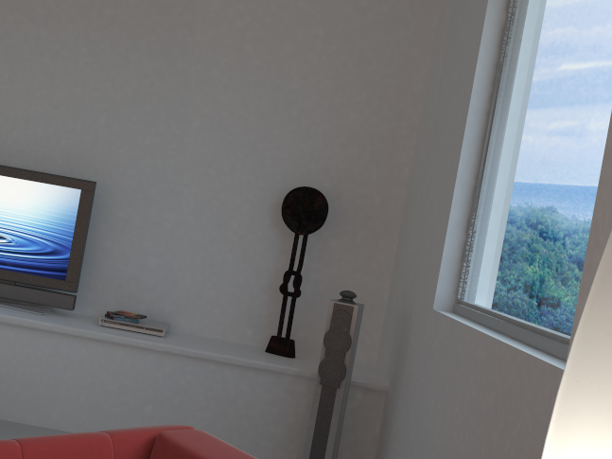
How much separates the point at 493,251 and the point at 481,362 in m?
0.75

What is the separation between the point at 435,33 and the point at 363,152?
0.94 m

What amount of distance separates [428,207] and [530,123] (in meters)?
1.30

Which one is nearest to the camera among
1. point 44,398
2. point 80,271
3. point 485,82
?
point 485,82

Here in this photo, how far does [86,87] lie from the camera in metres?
5.71

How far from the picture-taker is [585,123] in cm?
302

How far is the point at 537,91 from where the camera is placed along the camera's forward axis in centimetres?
365

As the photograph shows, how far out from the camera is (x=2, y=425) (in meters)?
4.97

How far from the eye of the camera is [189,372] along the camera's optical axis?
515 centimetres

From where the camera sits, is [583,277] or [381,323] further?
[381,323]

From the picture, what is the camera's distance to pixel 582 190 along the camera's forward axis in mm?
2929

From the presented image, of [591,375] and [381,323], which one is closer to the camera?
[591,375]

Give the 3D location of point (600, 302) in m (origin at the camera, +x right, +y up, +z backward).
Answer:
(0.39, -0.10, -1.14)

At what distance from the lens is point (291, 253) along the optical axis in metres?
5.58

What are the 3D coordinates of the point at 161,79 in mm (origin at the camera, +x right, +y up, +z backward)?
(-999, 1038, -5740)

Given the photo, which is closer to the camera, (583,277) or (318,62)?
(583,277)

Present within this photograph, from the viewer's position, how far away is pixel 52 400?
5.11 meters

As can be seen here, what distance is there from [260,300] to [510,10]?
2.54 metres

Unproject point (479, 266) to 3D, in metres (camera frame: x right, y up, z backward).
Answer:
(0.82, -0.18, -4.08)

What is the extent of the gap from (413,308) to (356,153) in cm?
140

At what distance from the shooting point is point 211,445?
267cm

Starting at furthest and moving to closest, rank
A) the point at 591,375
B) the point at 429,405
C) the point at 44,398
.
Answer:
the point at 44,398 → the point at 429,405 → the point at 591,375

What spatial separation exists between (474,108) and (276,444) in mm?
2354
